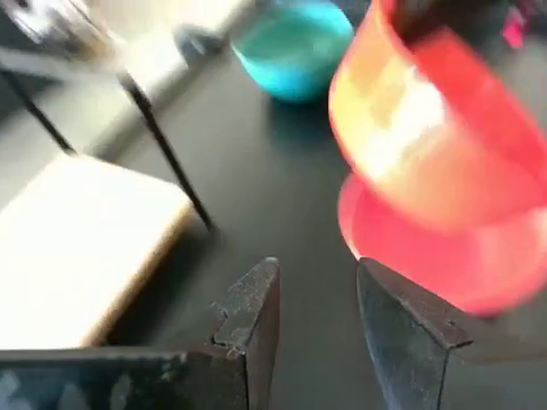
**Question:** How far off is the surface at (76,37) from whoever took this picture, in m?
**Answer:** 2.966 m

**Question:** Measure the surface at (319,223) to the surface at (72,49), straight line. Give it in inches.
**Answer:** 125.1 in

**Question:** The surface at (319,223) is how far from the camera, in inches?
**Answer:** 15.2 in

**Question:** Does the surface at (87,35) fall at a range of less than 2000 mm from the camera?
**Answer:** no

